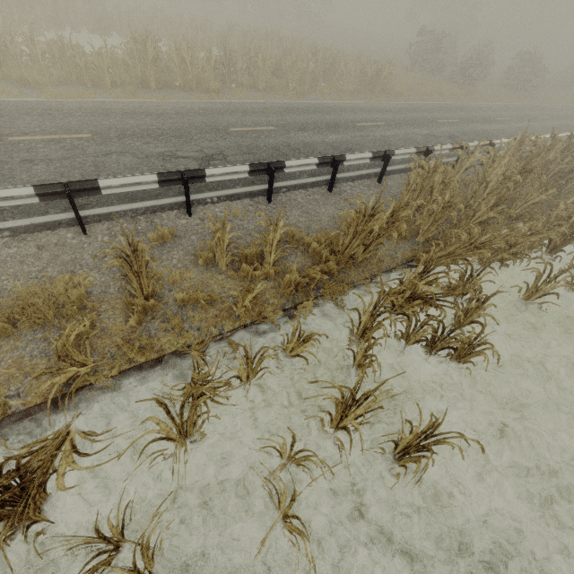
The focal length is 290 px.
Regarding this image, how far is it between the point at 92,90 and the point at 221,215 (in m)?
9.90

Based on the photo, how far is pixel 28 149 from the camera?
6.88 m

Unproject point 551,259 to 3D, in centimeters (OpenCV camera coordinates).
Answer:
(740, -77, 804)

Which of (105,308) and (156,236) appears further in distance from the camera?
(156,236)

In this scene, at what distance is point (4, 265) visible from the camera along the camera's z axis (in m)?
4.74

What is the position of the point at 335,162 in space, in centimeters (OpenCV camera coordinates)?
(131, -333, 770)

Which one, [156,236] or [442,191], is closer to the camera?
[156,236]

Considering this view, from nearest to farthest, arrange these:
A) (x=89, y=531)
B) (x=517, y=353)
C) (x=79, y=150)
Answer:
(x=89, y=531), (x=517, y=353), (x=79, y=150)

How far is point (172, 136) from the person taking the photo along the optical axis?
340 inches

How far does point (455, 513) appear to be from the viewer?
12.9 ft

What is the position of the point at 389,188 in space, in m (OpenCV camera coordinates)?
(3.23, -3.09, 9.03)

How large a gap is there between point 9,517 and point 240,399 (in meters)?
2.68

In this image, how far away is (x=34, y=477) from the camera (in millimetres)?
2678

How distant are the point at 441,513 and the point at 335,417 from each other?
82.3 inches

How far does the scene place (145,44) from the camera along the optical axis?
11.5 meters

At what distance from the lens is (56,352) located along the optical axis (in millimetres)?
2650

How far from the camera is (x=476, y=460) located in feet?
14.6

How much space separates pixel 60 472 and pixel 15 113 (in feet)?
34.4

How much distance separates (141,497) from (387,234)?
5.40 meters

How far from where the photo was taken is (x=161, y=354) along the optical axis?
427 centimetres

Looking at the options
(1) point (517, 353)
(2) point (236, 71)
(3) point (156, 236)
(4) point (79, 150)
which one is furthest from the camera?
(2) point (236, 71)

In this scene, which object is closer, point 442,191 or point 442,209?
point 442,209
